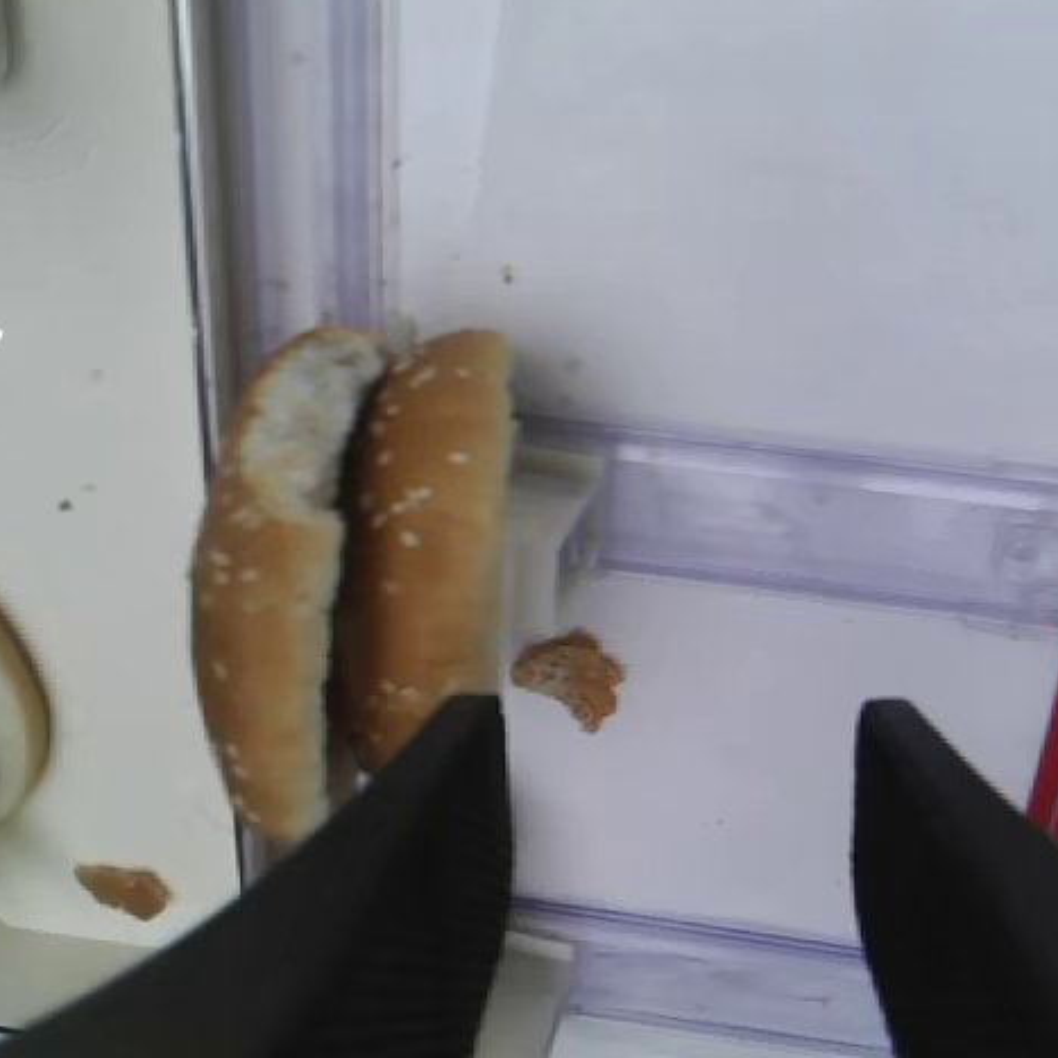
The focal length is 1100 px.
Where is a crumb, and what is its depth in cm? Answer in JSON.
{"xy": [569, 667], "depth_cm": 25.5}
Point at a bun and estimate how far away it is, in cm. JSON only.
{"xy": [272, 535], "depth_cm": 15.0}
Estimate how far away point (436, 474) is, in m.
0.163
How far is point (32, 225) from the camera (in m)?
0.227
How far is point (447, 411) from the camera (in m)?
0.168
